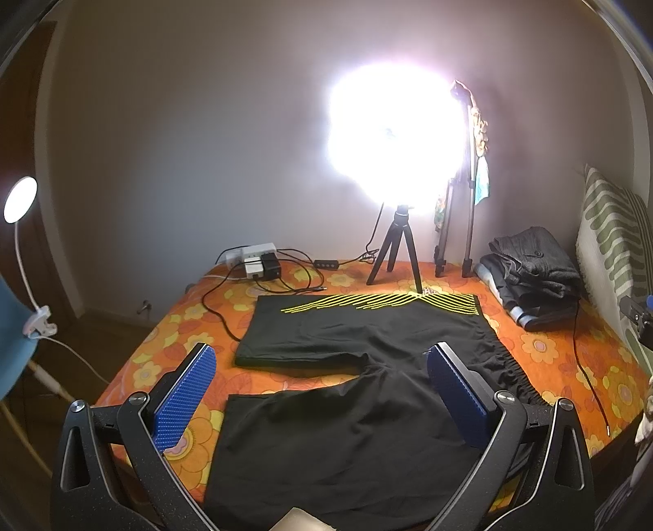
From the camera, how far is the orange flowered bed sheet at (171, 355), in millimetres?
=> Close to 395 mm.
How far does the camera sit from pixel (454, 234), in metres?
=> Its depth is about 0.640 m.
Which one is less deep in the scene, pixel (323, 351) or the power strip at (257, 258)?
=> Pixel (323, 351) is in front.
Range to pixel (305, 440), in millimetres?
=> Looks like 253 mm.
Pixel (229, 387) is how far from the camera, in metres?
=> 0.337 m from the camera.
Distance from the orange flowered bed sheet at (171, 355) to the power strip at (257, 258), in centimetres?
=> Estimated: 33.9 cm.
